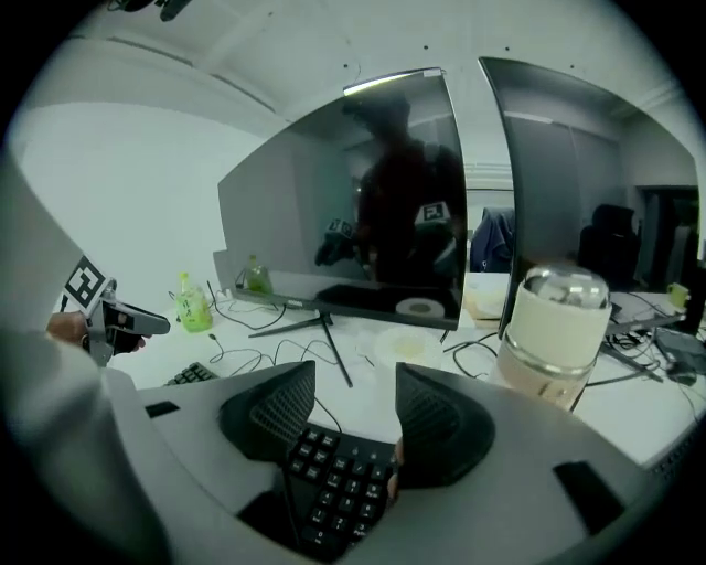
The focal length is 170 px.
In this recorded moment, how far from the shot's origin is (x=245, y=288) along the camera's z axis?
0.453 meters

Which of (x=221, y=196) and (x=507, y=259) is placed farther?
(x=507, y=259)

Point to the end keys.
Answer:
(325, 480)

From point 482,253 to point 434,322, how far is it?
0.947 metres

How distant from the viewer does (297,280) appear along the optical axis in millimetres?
326

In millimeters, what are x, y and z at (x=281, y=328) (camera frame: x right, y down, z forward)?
(-202, 129, 426)

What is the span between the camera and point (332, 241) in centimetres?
25.9

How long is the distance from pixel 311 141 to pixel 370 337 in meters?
0.411

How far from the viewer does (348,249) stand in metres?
0.251

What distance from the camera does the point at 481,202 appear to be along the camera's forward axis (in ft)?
8.495

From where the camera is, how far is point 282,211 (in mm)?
288

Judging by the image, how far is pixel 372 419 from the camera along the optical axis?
0.193 meters

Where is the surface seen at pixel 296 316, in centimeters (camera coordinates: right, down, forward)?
(-20.0, 11.7, 53.6)

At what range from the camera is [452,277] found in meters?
0.196

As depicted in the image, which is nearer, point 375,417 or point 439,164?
point 439,164

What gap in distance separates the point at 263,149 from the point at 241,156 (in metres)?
2.044

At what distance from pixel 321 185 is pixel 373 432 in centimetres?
36.1
